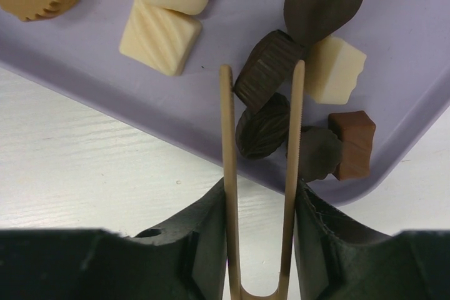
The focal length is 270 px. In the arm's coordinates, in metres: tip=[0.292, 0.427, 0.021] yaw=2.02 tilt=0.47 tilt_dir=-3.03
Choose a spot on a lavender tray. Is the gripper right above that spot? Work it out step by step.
Lavender tray: pixel (429, 40)
Where the gripper would land: (260, 181)
Gap right in the image ~ 0.086 m
Gap up in the image ~ 0.072 m
Image right, in the arm's axes = (cos(yaw), sin(yaw)) = (cos(2.02), sin(2.02)) = (-0.434, 0.901)
Image up, in the arm's axes = (-sin(yaw), cos(yaw)) = (-0.901, -0.434)
Move = gap right * image right + gap up * image up = 0.086 * (-0.434, 0.901) + 0.072 * (-0.901, -0.434) = (-0.102, 0.046) m
Goal = tip + move = (0.292, 0.427) + (-0.102, 0.046) = (0.190, 0.473) m
Distance to move = sqrt((-0.102)**2 + 0.046**2) = 0.112 m
Lined up (within 0.02 m)? 0.112 >= 0.02, so no
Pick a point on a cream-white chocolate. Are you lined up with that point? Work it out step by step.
Cream-white chocolate: pixel (335, 59)
Where the gripper would land: (260, 181)
Gap right in the image ~ 0.028 m
Gap up in the image ~ 0.067 m
Image right, in the arm's axes = (cos(yaw), sin(yaw)) = (cos(2.02), sin(2.02)) = (-0.434, 0.901)
Image up, in the arm's axes = (-sin(yaw), cos(yaw)) = (-0.901, -0.434)
Move = gap right * image right + gap up * image up = 0.028 * (-0.434, 0.901) + 0.067 * (-0.901, -0.434) = (-0.073, -0.004) m
Goal = tip + move = (0.292, 0.427) + (-0.073, -0.004) = (0.219, 0.423) m
Distance to move = sqrt((-0.073)**2 + (-0.004)**2) = 0.073 m
Lined up (within 0.02 m)? 0.073 >= 0.02, so no
